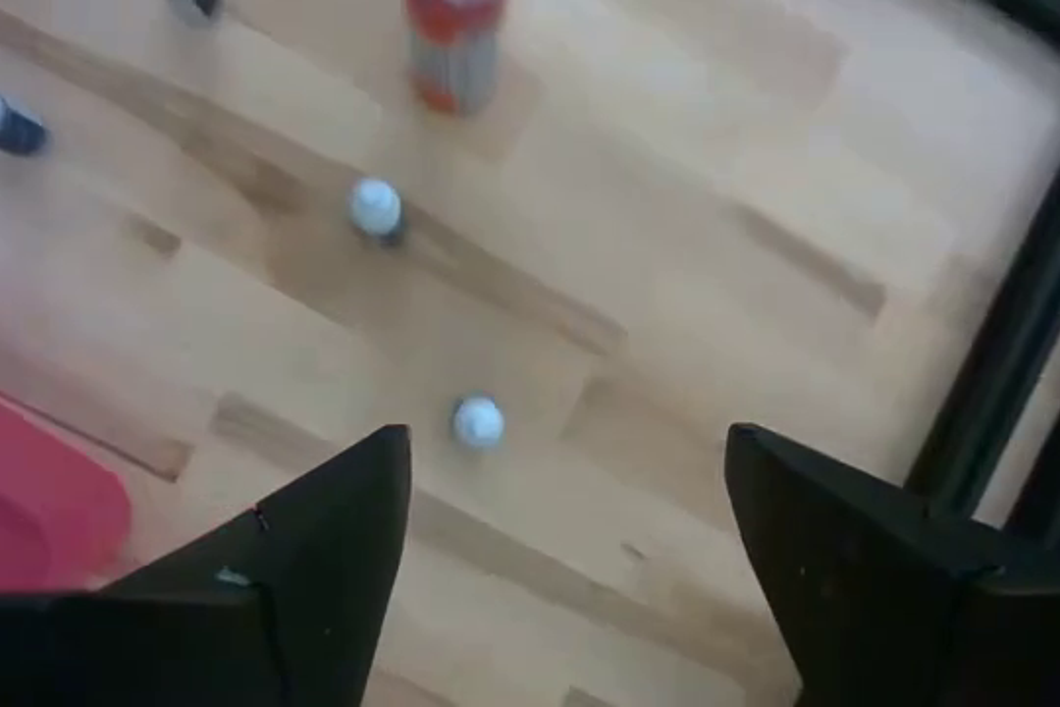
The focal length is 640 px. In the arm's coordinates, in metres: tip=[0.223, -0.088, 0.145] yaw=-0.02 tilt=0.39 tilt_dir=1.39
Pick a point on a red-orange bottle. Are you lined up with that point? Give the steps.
Red-orange bottle: pixel (456, 55)
Spot straight below the gripper: (525, 406)
Gap right in the image: about -0.028 m
Gap up in the image: about 0.125 m
Image right, in the arm's axes = (cos(yaw), sin(yaw)) = (cos(-0.02), sin(-0.02)) = (1.000, -0.020)
Image up, in the arm's axes = (-sin(yaw), cos(yaw)) = (0.020, 1.000)
Move = gap right * image right + gap up * image up = -0.028 * (1.000, -0.020) + 0.125 * (0.020, 1.000) = (-0.026, 0.126) m
Goal = tip + move = (0.223, -0.088) + (-0.026, 0.126) = (0.197, 0.038) m
Distance to move = sqrt((-0.026)^2 + 0.126^2) = 0.129 m
Lined up (within 0.02 m)? 0.129 >= 0.02, so no
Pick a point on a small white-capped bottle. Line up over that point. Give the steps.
Small white-capped bottle: pixel (476, 421)
Spot straight below the gripper: (525, 406)
Gap right in the image: about -0.021 m
Gap up in the image: about -0.005 m
Image right, in the arm's axes = (cos(yaw), sin(yaw)) = (cos(-0.02), sin(-0.02)) = (1.000, -0.020)
Image up, in the arm's axes = (-sin(yaw), cos(yaw)) = (0.020, 1.000)
Move = gap right * image right + gap up * image up = -0.021 * (1.000, -0.020) + (-0.005) * (0.020, 1.000) = (-0.021, -0.005) m
Goal = tip + move = (0.223, -0.088) + (-0.021, -0.005) = (0.202, -0.093) m
Distance to move = sqrt((-0.021)^2 + (-0.005)^2) = 0.022 m
Lined up before the move (within 0.02 m)? 0.022 >= 0.02, so no
